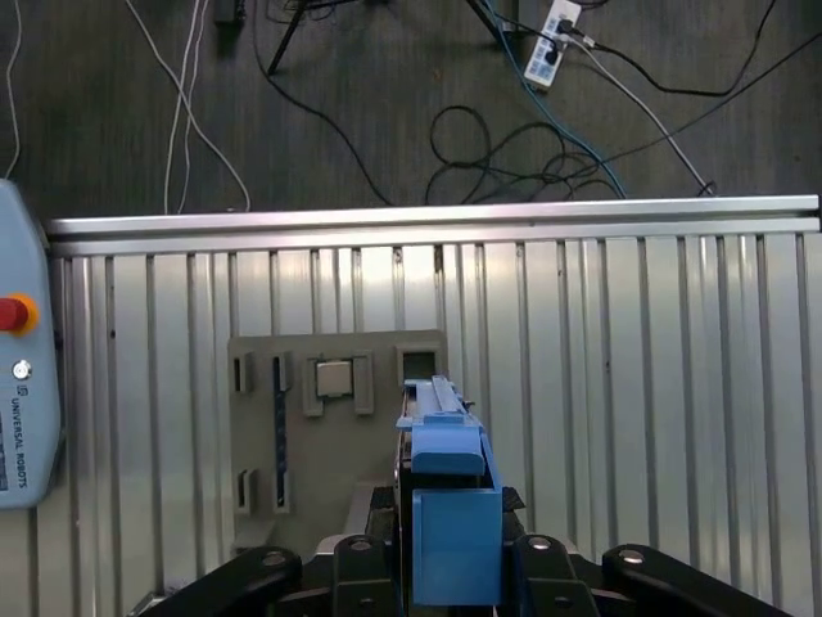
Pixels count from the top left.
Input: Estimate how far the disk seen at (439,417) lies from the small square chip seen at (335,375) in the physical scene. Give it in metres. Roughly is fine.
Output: The Euclidean distance from the small square chip seen at (335,375) to the disk seen at (439,417) measures 0.34 m.
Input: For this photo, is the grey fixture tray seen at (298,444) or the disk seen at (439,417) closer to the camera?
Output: Out of the grey fixture tray seen at (298,444) and the disk seen at (439,417), closest to the camera is the disk.
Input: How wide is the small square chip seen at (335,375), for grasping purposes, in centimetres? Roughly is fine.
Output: A grasp on the small square chip seen at (335,375) requires a jaw opening of about 3 cm.
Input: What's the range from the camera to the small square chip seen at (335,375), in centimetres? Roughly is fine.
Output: The distance from the camera to the small square chip seen at (335,375) is 47 cm.
